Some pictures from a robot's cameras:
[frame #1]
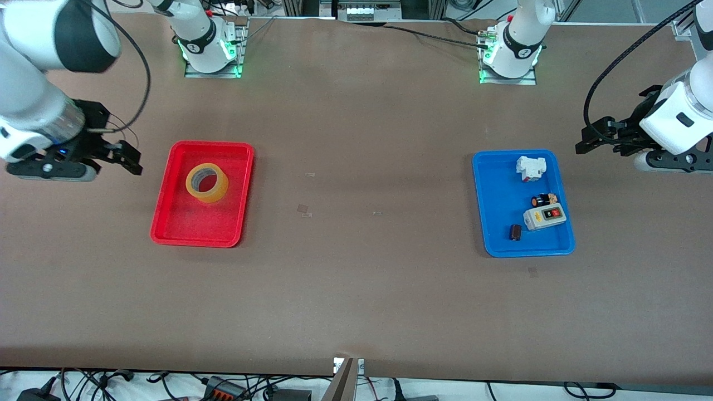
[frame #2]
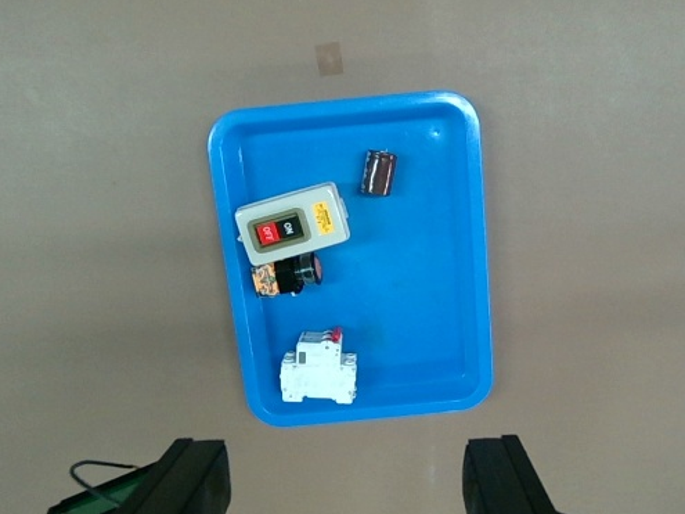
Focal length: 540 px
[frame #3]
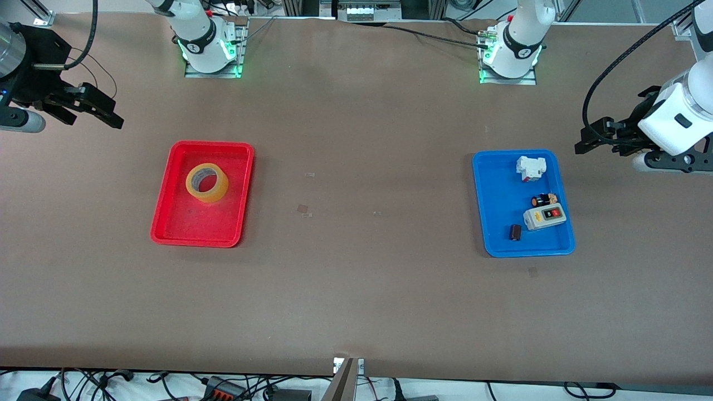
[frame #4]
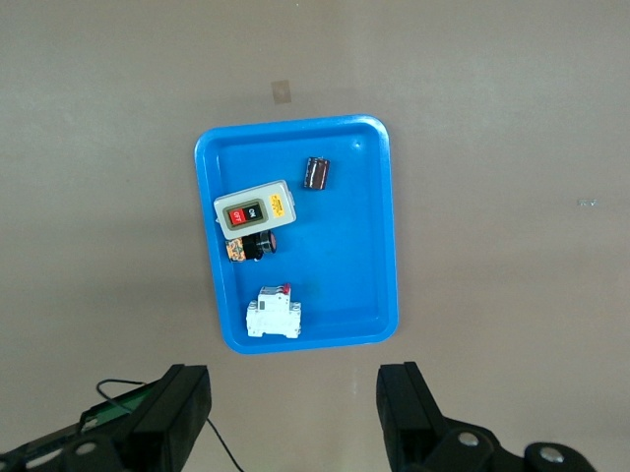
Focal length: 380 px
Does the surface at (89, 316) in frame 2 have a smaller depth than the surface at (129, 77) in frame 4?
no
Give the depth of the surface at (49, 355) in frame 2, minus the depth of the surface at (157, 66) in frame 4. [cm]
9.8 cm
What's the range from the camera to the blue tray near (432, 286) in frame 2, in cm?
57.1 cm
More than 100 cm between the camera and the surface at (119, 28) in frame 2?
no
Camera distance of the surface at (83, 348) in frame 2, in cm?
60.5 cm
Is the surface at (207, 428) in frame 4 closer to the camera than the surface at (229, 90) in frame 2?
no
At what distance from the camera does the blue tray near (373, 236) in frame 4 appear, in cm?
56.6 cm
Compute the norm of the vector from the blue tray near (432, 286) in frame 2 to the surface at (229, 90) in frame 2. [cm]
28.7 cm
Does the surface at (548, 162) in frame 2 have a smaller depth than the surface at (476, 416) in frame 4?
yes
